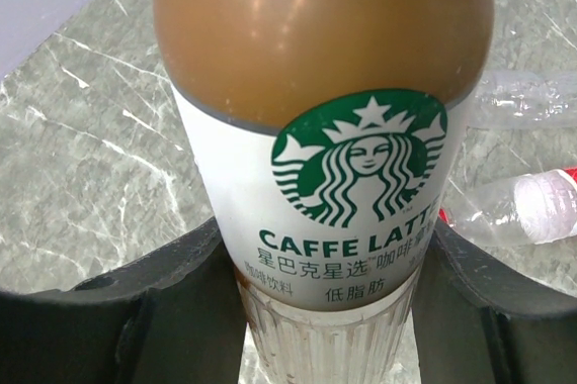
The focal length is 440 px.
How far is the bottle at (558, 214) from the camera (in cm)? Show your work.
Physical span: about 6.3 cm
Opposite edges: (550, 171), (563, 238)
Span in the image = sqrt((563 - 550)^2 + (238 - 171)^2) = 68 px
Distance = focal length * physical span / span in the image = 440 * 6.3 / 68 = 40.8 cm
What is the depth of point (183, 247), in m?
0.10
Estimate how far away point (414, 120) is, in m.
0.06
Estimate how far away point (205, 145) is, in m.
0.07
